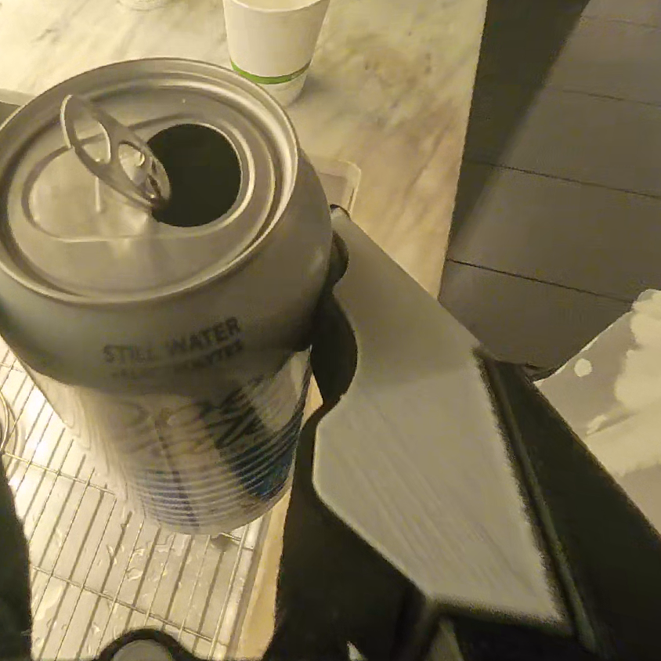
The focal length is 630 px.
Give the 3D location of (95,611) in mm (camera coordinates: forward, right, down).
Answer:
(511, -201, 233)

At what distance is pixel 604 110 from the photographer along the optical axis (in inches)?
71.25

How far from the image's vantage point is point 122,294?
0.085m

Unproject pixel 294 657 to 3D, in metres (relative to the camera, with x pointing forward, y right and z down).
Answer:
(0.061, -0.005, 0.029)

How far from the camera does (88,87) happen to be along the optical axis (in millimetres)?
104

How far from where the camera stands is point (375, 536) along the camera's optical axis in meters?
0.073

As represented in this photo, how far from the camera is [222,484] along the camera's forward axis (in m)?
0.144

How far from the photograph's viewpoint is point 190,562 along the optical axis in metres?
0.540

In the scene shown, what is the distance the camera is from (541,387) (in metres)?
0.377

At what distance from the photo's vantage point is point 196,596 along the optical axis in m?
0.530

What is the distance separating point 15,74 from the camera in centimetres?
51.2

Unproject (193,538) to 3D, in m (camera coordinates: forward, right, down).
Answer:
(0.548, -0.128, 0.179)
